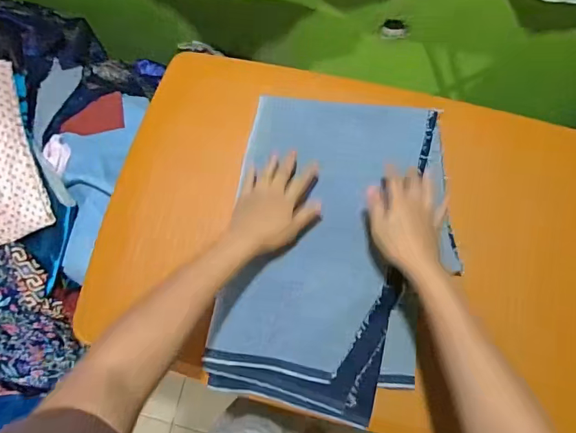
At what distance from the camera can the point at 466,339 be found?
0.394 metres

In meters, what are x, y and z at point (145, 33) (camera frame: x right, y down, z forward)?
(-0.394, -0.506, 1.178)

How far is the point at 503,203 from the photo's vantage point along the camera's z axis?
76.0cm

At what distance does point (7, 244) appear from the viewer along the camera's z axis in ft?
2.493

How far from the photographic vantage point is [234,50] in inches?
48.54

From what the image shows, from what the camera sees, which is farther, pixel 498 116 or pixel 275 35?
pixel 275 35

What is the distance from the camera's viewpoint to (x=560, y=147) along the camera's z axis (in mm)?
711

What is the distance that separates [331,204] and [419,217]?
12.0 cm

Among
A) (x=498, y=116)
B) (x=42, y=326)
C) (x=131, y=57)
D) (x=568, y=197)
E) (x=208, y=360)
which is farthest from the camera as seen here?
(x=131, y=57)

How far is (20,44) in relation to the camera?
83.4cm

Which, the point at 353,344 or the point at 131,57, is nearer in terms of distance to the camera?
the point at 353,344

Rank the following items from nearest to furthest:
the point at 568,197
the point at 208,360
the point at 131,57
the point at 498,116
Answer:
the point at 208,360, the point at 568,197, the point at 498,116, the point at 131,57

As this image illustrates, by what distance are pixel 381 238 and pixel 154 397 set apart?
97.7 centimetres

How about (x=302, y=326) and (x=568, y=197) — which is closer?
(x=302, y=326)

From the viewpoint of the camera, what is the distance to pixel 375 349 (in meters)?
0.546

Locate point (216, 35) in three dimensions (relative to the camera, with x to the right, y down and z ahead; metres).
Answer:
(-0.201, -0.512, 1.206)

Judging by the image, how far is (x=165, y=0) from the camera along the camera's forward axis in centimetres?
112.5

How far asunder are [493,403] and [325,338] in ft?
0.750

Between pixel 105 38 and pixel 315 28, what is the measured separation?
22.21 inches

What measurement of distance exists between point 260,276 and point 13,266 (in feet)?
1.731

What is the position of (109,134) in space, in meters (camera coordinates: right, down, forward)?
(-0.319, -0.147, 0.761)

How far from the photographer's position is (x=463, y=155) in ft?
2.612

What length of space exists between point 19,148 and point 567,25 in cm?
106.8
